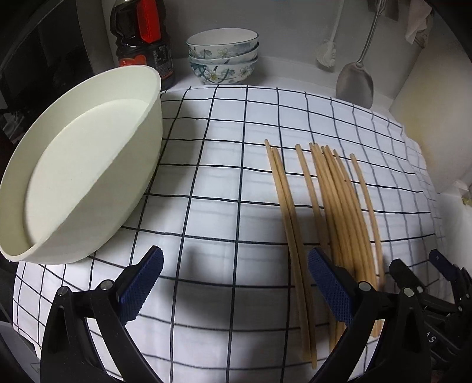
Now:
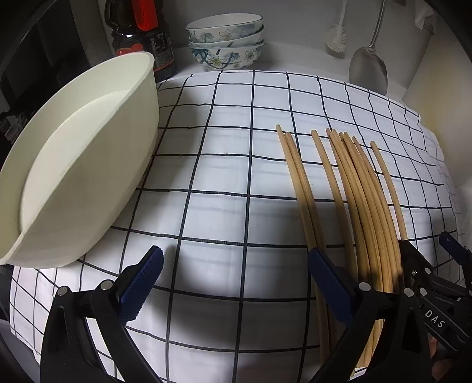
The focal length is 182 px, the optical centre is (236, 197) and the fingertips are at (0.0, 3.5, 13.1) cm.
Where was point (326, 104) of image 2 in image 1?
[311, 119]
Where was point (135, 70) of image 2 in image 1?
[140, 83]
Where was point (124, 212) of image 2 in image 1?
[134, 214]
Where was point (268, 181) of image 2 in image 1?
[256, 189]
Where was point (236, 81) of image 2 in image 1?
[230, 97]
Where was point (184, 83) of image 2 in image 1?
[183, 96]
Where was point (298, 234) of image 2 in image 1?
[280, 233]
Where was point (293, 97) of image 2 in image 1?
[282, 113]
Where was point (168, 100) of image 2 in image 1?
[169, 112]
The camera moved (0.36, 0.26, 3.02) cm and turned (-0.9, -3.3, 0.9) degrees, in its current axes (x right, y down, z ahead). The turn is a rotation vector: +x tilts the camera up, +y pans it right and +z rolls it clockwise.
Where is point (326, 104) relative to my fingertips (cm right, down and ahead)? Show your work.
In image 1: (311, 119)
Lens distortion: too large to triangulate
Estimated depth: about 19.8 cm
Right of the camera: about 12.1 cm
Down from the camera: about -12.4 cm
Offset = (right, down, depth) - fingertips = (12.1, -12.4, 19.8) - (0.0, 3.5, 13.1) = (12.1, -15.9, 6.7) cm
Between the fingers? no
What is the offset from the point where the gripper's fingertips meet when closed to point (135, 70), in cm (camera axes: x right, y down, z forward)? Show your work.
In image 1: (140, 83)
Lens distortion: too large to triangulate
Estimated depth: about 16.4 cm
Right of the camera: about -13.0 cm
Down from the camera: about -16.4 cm
Offset = (right, down, depth) - fingertips = (-13.0, -16.4, 16.4) - (0.0, 3.5, 13.1) = (-13.0, -19.9, 3.3) cm
Between the fingers? no
